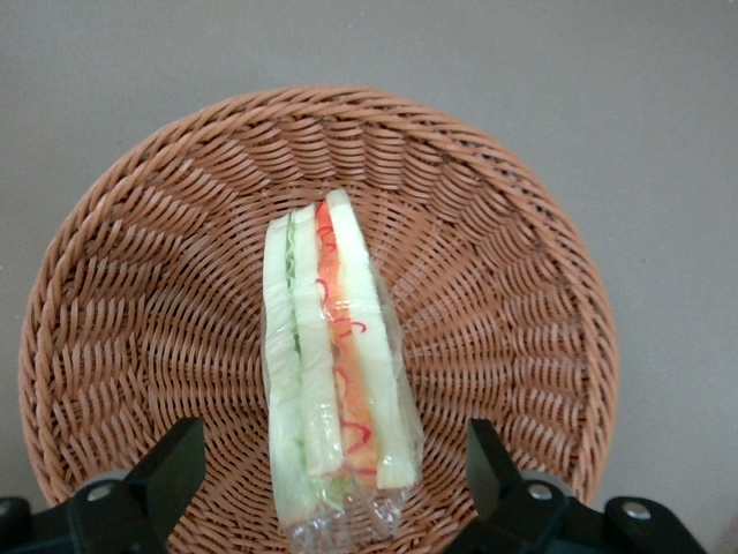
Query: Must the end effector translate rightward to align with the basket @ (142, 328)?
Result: No.
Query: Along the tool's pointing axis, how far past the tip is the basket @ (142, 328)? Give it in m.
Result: 0.097 m.
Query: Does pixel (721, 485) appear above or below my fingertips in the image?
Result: Below.
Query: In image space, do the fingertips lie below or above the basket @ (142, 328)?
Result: Below.
